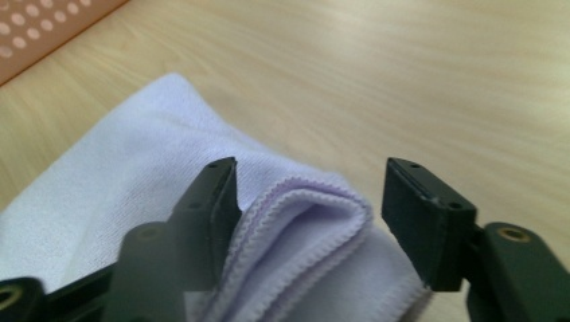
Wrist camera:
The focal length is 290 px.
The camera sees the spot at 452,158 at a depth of fifteen centimetres.
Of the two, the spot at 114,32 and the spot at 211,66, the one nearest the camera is the spot at 211,66.
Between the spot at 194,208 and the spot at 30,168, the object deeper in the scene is the spot at 30,168.
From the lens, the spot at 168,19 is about twenty-nine centimetres away.
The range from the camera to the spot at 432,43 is nineteen centimetres.
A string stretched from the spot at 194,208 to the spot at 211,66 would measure eighteen centimetres.
